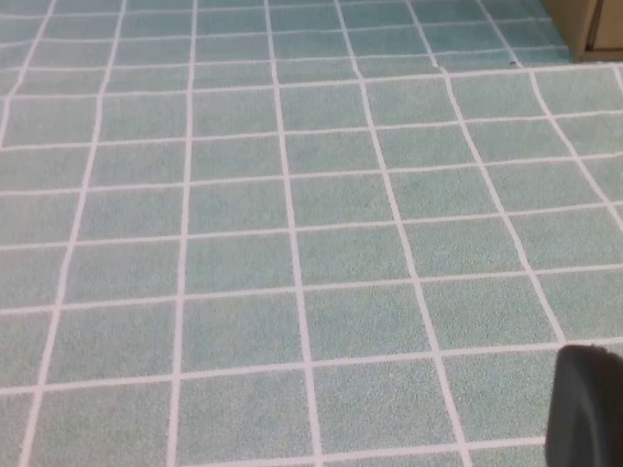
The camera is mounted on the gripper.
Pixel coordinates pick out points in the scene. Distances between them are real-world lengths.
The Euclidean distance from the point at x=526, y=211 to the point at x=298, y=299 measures 4.3 inches.
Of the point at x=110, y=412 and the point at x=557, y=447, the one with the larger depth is the point at x=110, y=412.
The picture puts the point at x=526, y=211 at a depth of 12.8 inches.
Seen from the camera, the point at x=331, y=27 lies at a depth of 18.2 inches.
